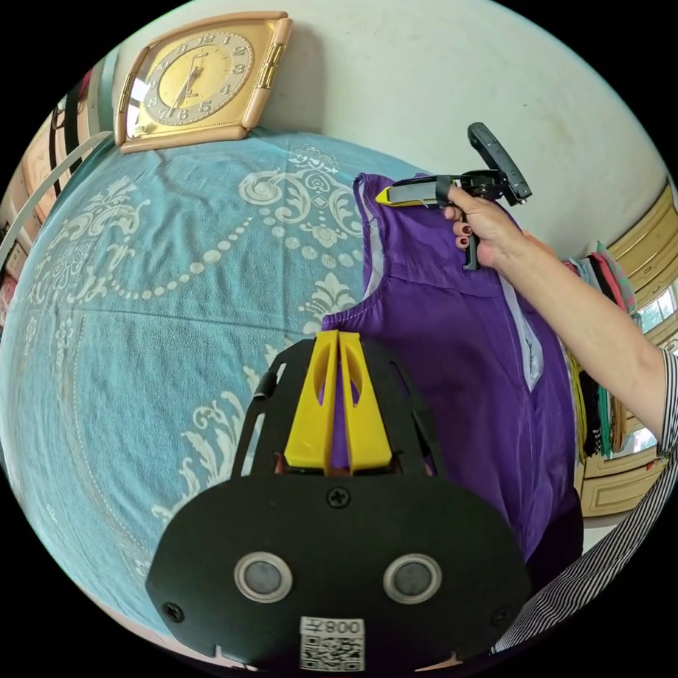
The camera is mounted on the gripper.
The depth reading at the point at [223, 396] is 134 mm.
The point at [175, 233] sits 161 mm from the camera.
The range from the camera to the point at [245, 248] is 181 mm.
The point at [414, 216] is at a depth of 263 mm.
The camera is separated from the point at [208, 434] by 120 mm.
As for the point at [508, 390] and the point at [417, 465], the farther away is the point at [508, 390].
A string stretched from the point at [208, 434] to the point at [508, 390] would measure 328 mm.
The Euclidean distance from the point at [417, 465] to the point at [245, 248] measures 214 mm.
